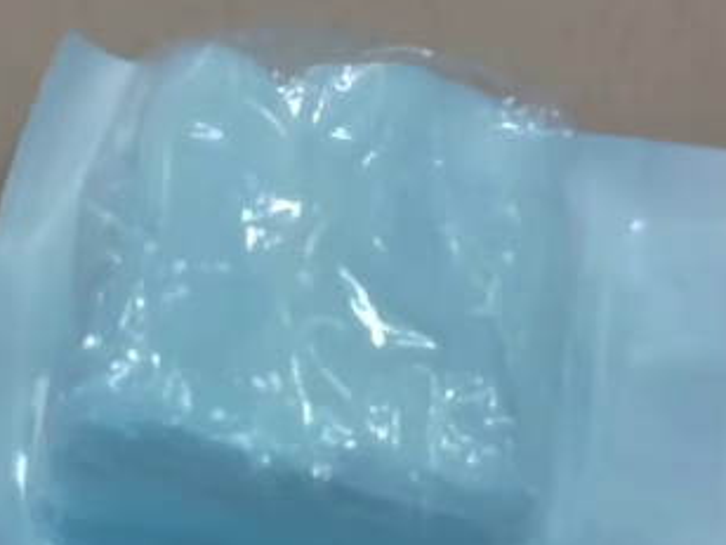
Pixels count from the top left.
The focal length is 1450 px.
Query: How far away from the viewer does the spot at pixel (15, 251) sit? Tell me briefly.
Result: 16.4 cm from the camera.
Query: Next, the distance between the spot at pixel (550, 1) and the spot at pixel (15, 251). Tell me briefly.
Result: approx 8.0 cm
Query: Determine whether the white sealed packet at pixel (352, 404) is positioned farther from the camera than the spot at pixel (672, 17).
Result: No.
